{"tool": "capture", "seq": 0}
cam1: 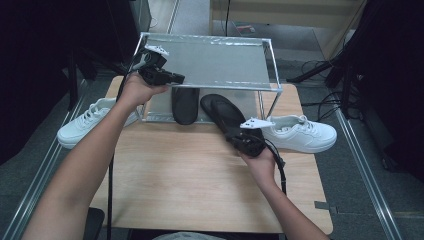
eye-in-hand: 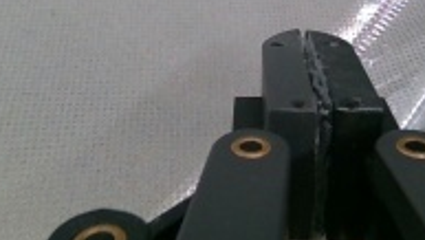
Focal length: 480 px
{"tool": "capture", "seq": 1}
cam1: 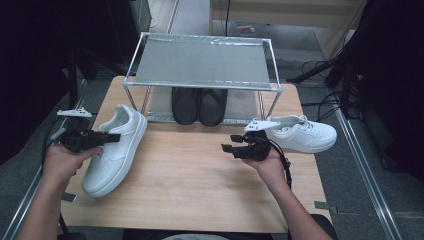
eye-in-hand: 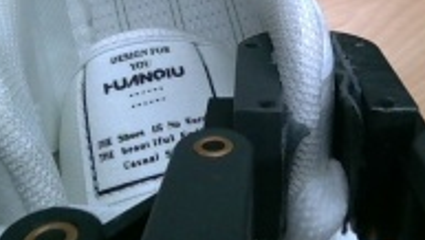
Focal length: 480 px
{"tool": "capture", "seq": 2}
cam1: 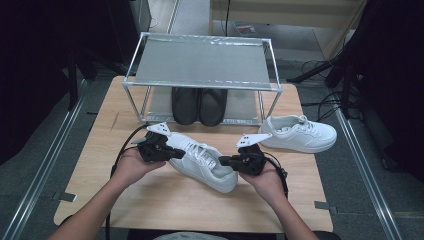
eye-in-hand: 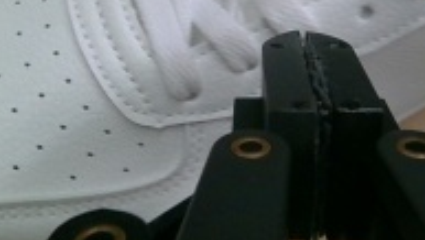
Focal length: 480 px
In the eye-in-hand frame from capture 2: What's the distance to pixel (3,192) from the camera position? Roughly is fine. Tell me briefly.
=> The distance from the camera to pixel (3,192) is 112 millimeters.
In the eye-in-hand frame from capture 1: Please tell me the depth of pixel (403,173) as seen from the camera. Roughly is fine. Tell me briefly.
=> The z-distance from the camera to pixel (403,173) is 78 millimeters.
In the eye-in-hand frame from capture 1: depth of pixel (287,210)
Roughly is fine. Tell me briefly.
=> The scene depth at pixel (287,210) is 87 millimeters.
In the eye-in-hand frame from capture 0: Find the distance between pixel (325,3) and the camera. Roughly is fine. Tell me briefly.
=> The z-distance from the camera to pixel (325,3) is 139 millimeters.
